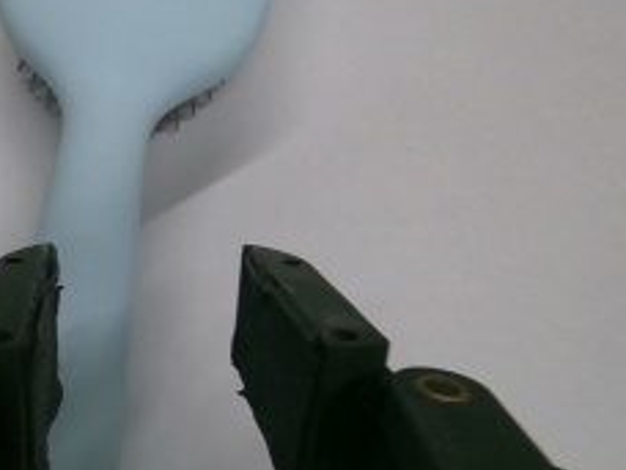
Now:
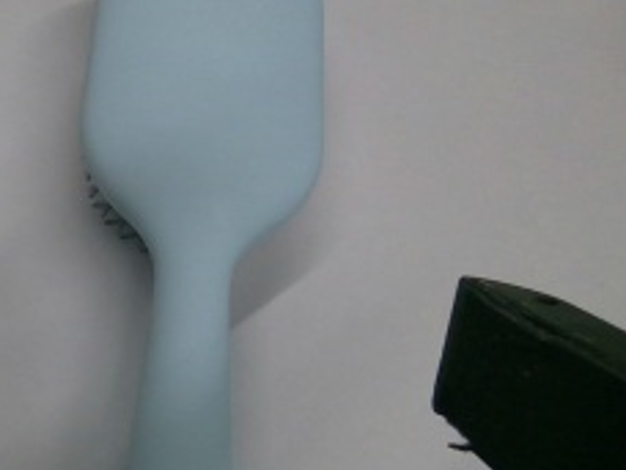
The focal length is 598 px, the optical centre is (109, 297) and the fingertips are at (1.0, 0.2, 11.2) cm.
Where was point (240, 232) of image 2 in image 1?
[161, 84]
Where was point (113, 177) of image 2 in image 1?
[23, 24]
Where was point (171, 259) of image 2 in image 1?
[79, 112]
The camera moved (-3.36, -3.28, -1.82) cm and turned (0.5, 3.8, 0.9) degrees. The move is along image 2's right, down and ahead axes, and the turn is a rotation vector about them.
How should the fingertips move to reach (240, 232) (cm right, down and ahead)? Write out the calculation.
In image 1: (161, 84)
Lens distortion: small
Without the rotation = (161, 84) rotated by (-0.5, -3.8, -0.9) degrees = (118, 90)
Parallax in y = 90 - 232 = -142 px
Pixels from centre = 90 - 297 = -207 px
Depth = (focal length * move down - pixels from centre * move ahead) / parallax = (598 * (-3.28) - (-207) * (-1.82)) / (-142) = (-1961.44 - 376.74) / (-142) = -2338.18 / (-142) = 16.5 cm
Right of the camera = (x - centre x) * depth / focal length = (240 - 109) * 16.5 / 598 = 3.6 cm
Down from the camera = (y - centre y) * depth / focal length = (232 - 297) * 16.5 / 598 = -1.8 cm
From the fingertips = (right, down, depth) - fingertips = (3.6, -1.8, 16.5) - (1.0, 0.2, 11.2) = (2.6, -2.0, 5.3) cm
Would the fingertips close on that exact spot? no
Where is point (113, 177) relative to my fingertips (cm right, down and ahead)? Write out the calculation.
In image 1: (23, 24)
Lens distortion: small
Without the rotation = (23, 24) rotated by (-0.5, -3.8, -0.9) degrees = (-22, 29)
Parallax in y = 29 - 177 = -148 px
Pixels from centre = 29 - 297 = -268 px
Depth = (focal length * move down - pixels from centre * move ahead) / parallax = (598 * (-3.28) - (-268) * (-1.82)) / (-148) = (-1961.44 - 487.76) / (-148) = -2449.2 / (-148) = 16.5 cm
Right of the camera = (x - centre x) * depth / focal length = (113 - 109) * 16.5 / 598 = 0.1 cm
Down from the camera = (y - centre y) * depth / focal length = (177 - 297) * 16.5 / 598 = -3.3 cm
From the fingertips = (right, down, depth) - fingertips = (0.1, -3.3, 16.5) - (1.0, 0.2, 11.2) = (-0.9, -3.5, 5.3) cm
Would the fingertips close on that exact spot? no
